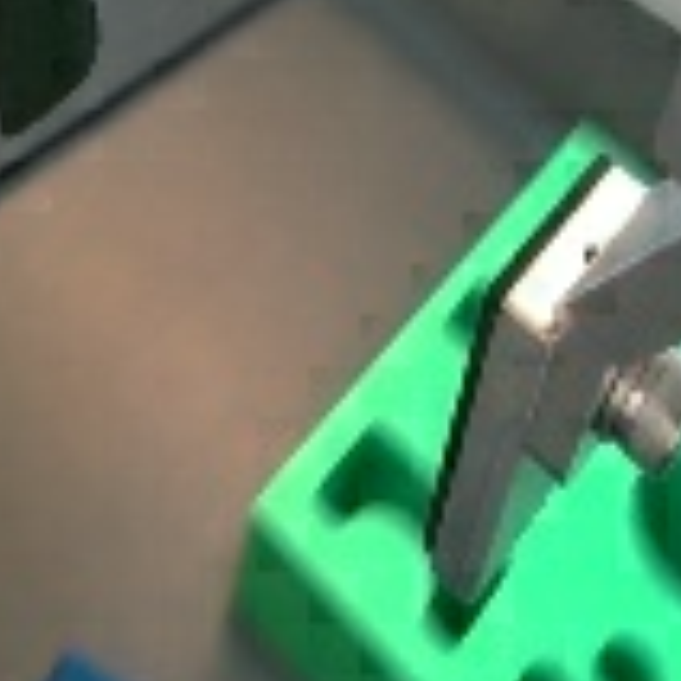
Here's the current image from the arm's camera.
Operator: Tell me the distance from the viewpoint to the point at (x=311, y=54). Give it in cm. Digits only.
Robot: 54.8
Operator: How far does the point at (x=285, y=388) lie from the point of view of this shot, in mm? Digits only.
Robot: 432
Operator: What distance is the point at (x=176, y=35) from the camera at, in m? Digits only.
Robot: 0.516
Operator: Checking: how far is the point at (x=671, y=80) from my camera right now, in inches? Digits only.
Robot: 20.6
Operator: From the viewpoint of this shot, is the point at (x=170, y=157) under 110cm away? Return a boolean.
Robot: True
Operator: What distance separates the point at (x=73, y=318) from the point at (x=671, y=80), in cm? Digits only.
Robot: 30.2
